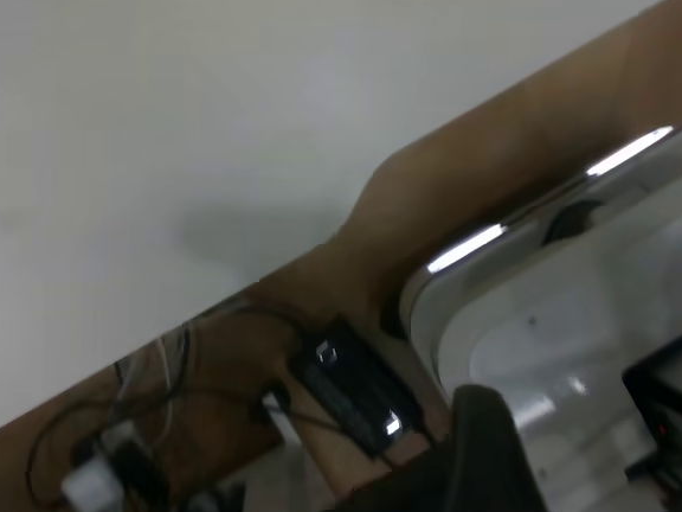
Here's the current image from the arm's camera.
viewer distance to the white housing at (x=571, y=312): 737 millimetres
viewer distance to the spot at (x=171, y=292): 430 millimetres
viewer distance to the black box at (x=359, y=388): 1326 millimetres
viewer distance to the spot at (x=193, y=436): 1310 millimetres
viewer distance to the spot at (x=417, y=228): 1315 millimetres
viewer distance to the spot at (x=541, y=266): 737 millimetres
